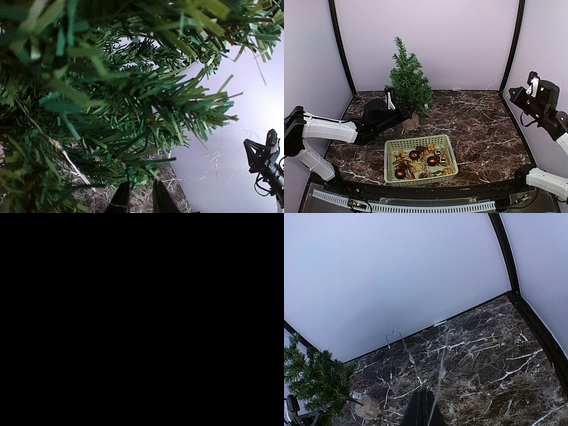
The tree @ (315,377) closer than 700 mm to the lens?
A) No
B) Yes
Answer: B
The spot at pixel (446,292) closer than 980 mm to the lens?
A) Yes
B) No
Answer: A
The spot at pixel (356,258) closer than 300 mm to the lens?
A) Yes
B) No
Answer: B
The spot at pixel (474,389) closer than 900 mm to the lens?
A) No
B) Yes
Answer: B
